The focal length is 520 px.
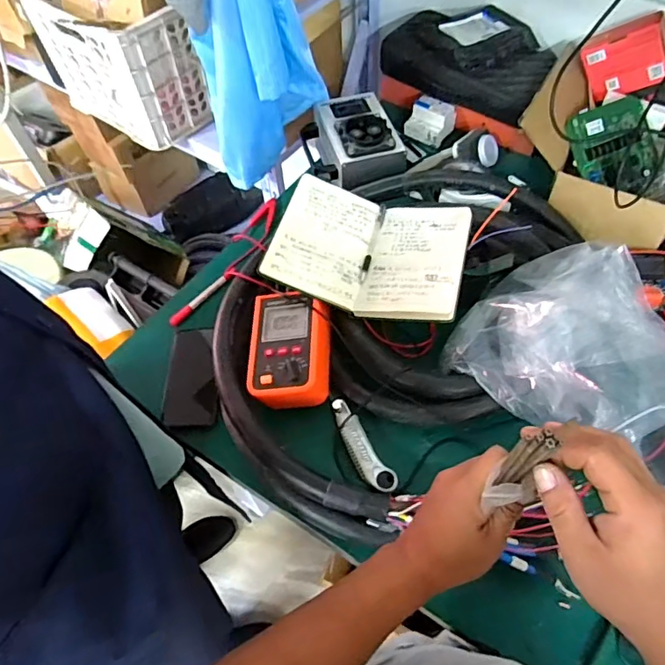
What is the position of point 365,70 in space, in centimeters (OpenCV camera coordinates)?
(8.6, -64.0, 126.1)

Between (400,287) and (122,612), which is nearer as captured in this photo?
(122,612)

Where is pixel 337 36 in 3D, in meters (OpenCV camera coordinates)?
(0.017, -0.689, 1.204)

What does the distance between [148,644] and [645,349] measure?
0.639 metres

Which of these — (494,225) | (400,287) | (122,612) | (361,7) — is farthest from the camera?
(361,7)

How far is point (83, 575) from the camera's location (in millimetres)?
469

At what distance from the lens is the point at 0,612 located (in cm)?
40.9

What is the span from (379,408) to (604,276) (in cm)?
37.2

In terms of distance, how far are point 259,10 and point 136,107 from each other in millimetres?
527

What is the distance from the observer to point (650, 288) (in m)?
0.780

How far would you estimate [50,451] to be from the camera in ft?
1.385

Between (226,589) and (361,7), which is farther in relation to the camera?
(226,589)

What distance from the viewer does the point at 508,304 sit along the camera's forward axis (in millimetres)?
673

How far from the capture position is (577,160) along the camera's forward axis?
2.967 ft

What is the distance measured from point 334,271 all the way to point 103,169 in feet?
4.675

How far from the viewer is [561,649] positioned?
1.850 feet

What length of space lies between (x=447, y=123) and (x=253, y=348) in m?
0.643

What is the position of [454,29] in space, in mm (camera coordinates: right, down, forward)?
(236, -577, 970)

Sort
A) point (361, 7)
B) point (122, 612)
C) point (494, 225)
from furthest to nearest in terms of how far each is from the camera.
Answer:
1. point (361, 7)
2. point (494, 225)
3. point (122, 612)

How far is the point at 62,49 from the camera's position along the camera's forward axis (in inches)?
46.03

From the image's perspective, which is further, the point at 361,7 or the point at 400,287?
the point at 361,7

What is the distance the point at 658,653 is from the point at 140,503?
0.430 metres

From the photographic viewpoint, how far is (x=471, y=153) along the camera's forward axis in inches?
38.74
